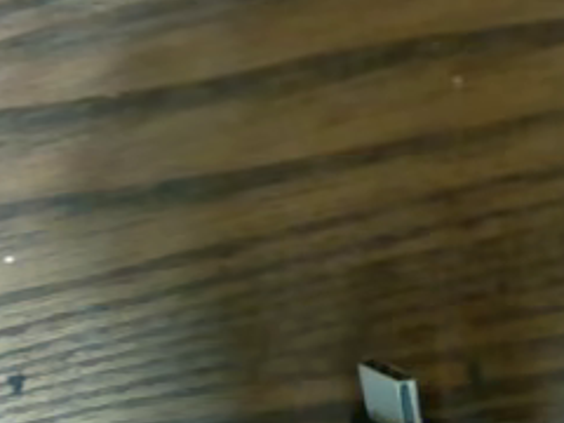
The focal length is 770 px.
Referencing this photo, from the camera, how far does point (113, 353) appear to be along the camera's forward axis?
0.302 ft

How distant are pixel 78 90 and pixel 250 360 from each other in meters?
0.034

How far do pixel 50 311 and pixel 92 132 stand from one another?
2.2 cm

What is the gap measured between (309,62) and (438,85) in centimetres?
1.3

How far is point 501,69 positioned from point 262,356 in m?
0.041

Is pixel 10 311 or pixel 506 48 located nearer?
pixel 506 48

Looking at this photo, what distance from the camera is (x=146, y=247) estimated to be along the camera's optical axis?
0.087 meters

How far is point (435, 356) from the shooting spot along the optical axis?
0.274ft

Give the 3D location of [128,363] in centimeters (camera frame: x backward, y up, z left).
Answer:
(-9.2, -1.8, 1.7)

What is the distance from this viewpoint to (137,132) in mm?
84

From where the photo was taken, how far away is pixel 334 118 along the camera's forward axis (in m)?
0.079

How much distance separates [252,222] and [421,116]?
0.070 ft

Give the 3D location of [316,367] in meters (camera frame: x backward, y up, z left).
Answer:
(-0.087, -0.018, -0.004)

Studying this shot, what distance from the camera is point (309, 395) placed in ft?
0.290

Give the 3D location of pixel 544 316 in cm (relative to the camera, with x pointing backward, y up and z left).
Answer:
(-8.0, -1.1, -2.9)

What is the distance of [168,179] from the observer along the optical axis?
3.33 inches

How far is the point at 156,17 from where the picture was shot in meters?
0.080

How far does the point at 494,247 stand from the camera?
0.079 metres
